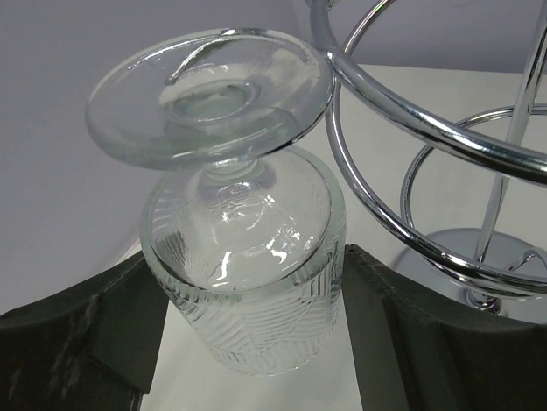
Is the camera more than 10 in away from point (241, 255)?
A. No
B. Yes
A. No
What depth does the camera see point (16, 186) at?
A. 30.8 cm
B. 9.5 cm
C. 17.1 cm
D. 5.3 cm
A. 30.8 cm
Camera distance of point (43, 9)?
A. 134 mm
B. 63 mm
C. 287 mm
C. 287 mm
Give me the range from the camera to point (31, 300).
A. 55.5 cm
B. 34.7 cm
B. 34.7 cm
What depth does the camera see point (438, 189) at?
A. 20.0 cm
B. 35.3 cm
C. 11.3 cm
B. 35.3 cm
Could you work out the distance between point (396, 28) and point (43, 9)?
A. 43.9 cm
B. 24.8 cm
A. 43.9 cm
